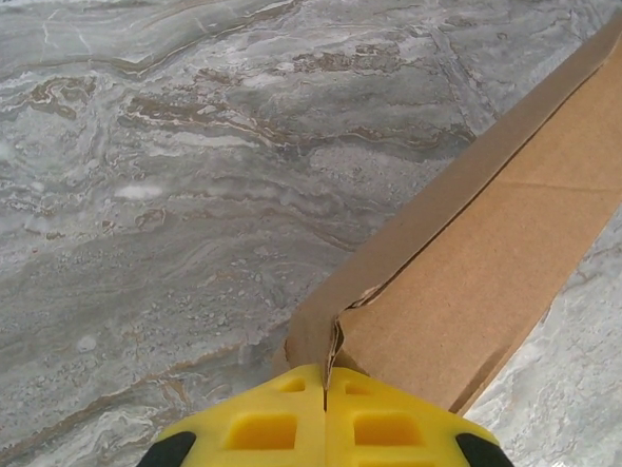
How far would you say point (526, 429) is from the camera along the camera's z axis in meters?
0.27

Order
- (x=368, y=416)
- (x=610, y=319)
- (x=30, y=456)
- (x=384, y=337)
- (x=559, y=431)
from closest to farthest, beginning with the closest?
(x=368, y=416)
(x=384, y=337)
(x=30, y=456)
(x=559, y=431)
(x=610, y=319)

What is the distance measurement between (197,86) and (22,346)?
0.800 feet

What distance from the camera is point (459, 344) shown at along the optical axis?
0.402 ft

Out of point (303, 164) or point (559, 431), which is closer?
point (559, 431)

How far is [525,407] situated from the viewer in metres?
0.28

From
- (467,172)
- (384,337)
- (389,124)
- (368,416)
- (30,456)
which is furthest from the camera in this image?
(389,124)

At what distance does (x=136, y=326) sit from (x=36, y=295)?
6.7cm

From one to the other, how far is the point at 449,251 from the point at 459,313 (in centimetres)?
1.9

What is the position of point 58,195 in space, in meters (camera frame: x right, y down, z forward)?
(-0.184, -0.028, 0.302)

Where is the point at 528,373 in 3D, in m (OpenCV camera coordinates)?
(0.154, 0.099, 0.286)

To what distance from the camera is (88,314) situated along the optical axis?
0.27m

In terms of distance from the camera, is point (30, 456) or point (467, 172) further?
point (30, 456)

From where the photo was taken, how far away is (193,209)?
0.31 meters

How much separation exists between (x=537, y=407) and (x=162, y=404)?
245 mm

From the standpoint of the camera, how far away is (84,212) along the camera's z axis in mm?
299

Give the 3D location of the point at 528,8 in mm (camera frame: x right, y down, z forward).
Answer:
(274, -283, 511)

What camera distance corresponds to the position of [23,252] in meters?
0.28

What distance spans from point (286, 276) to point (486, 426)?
0.546ft

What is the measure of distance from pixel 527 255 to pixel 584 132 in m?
0.07

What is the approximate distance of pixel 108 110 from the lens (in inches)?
13.60

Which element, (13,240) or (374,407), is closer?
(374,407)

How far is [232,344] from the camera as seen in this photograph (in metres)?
0.27
